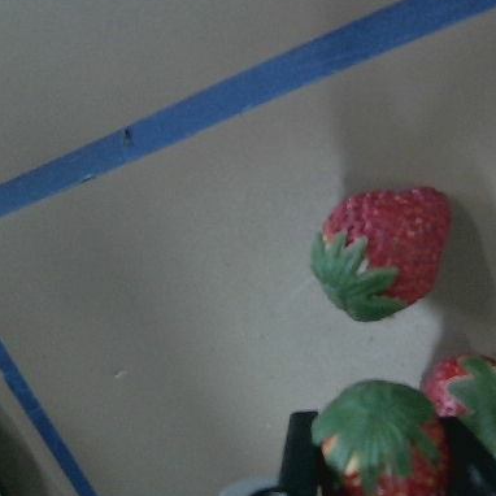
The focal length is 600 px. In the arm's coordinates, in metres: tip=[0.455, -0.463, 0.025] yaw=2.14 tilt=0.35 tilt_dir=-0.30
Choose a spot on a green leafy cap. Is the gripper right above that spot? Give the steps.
Green leafy cap: pixel (375, 418)
Where the gripper would land: (378, 448)
Error right in the image ≈ 0.003 m
Error up in the image ≈ 0.022 m
Image right, in the arm's axes = (cos(yaw), sin(yaw)) = (cos(2.14), sin(2.14)) = (-0.539, 0.842)
Image up, in the arm's axes = (-sin(yaw), cos(yaw)) = (-0.842, -0.539)
Move = error right × image right + error up × image up = 0.003 × (-0.539, 0.842) + 0.022 × (-0.842, -0.539) = (-0.020, -0.009) m
Target = tip + move = (0.455, -0.463) + (-0.020, -0.009) = (0.435, -0.472) m
Distance to move = √((-0.020)² + (-0.009)²) = 0.022 m
Lined up (within 0.02 m)? 0.022 ≥ 0.02, so no
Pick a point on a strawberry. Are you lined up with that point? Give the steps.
Strawberry: pixel (378, 246)
Where the gripper would land: (378, 448)
Error right in the image ≈ -0.002 m
Error up in the image ≈ 0.055 m
Image right, in the arm's axes = (cos(yaw), sin(yaw)) = (cos(2.14), sin(2.14)) = (-0.539, 0.842)
Image up, in the arm's axes = (-sin(yaw), cos(yaw)) = (-0.842, -0.539)
Move = error right × image right + error up × image up = -0.002 × (-0.539, 0.842) + 0.055 × (-0.842, -0.539) = (-0.045, -0.031) m
Target = tip + move = (0.455, -0.463) + (-0.045, -0.031) = (0.410, -0.494) m
Distance to move = √((-0.045)² + (-0.031)²) = 0.055 m
Lined up (within 0.02 m)? 0.055 ≥ 0.02, so no
